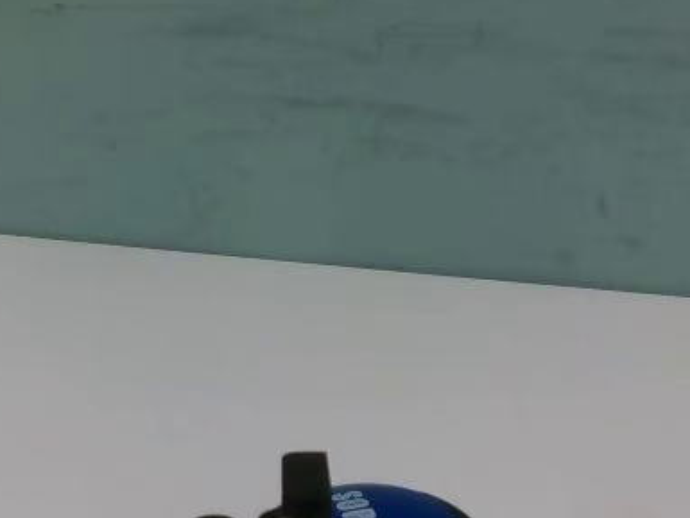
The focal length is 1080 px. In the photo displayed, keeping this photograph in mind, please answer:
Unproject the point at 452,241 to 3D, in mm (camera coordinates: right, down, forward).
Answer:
(64, -10, 651)

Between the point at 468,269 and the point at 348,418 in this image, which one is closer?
the point at 348,418

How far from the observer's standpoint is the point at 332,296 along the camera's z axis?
2.101 feet

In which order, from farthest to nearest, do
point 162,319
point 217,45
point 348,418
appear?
point 217,45, point 162,319, point 348,418

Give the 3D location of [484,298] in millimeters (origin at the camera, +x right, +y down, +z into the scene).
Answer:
(79, 23, 624)

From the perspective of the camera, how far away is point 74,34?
70.1 cm

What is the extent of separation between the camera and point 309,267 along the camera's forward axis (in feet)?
2.250

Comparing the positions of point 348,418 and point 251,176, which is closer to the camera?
point 348,418

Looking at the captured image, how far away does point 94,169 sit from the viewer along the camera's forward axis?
0.733 meters

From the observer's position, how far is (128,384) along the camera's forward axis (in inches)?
21.26

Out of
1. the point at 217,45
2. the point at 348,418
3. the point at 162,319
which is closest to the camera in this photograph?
the point at 348,418

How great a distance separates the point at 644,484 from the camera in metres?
0.434

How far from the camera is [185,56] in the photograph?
675 millimetres

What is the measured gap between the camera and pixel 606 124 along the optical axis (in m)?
0.595

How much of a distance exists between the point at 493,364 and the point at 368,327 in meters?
0.082

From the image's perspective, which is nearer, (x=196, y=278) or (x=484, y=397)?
(x=484, y=397)

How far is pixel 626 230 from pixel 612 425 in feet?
0.532

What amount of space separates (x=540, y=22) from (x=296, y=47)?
14.2 centimetres

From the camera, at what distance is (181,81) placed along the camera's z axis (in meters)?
0.682

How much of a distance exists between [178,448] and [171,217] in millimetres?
275

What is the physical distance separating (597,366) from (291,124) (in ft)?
0.794

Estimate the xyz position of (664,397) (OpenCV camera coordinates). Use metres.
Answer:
(0.144, 0.063, 0.503)

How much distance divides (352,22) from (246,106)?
88 mm
